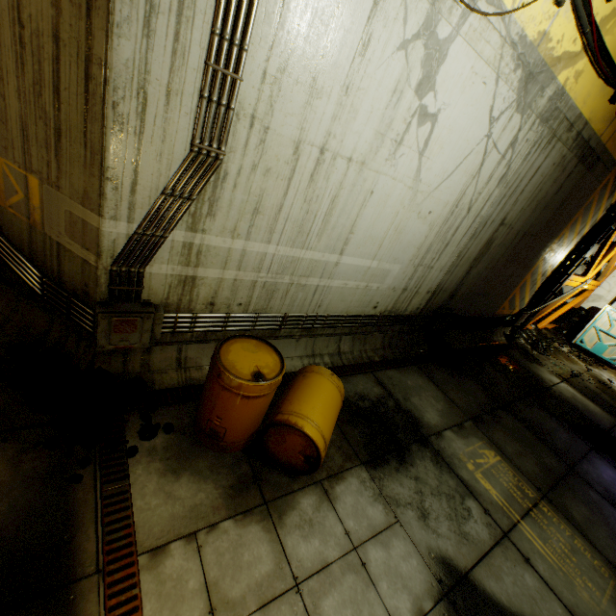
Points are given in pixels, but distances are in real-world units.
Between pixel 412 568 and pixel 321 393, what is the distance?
207cm

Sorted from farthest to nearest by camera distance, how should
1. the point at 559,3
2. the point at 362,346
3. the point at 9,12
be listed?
the point at 362,346, the point at 559,3, the point at 9,12

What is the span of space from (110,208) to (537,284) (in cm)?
1114

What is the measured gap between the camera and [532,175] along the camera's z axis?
19.2ft

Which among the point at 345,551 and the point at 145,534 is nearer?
the point at 145,534

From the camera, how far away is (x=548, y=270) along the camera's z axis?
9.25 m

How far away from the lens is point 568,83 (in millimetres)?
4785

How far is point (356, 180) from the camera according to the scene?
3990 millimetres

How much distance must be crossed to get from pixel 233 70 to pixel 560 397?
34.6ft

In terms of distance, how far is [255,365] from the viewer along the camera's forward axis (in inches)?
131

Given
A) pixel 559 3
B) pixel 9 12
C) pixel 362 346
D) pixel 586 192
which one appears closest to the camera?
pixel 9 12

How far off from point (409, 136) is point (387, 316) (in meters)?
3.36

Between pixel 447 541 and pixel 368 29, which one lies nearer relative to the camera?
pixel 368 29

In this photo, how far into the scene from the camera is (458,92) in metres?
3.93

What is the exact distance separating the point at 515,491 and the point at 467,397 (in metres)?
2.04

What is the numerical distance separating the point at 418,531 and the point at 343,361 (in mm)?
2895

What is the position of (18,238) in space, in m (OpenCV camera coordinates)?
(-3.31, -0.80, 3.52)

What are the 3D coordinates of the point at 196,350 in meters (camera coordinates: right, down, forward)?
(-1.59, 0.61, 4.41)

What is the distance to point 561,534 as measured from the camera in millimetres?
4500

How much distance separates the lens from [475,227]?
598cm

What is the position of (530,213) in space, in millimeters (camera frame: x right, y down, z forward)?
(4821, -2051, 6664)

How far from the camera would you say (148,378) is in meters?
4.02
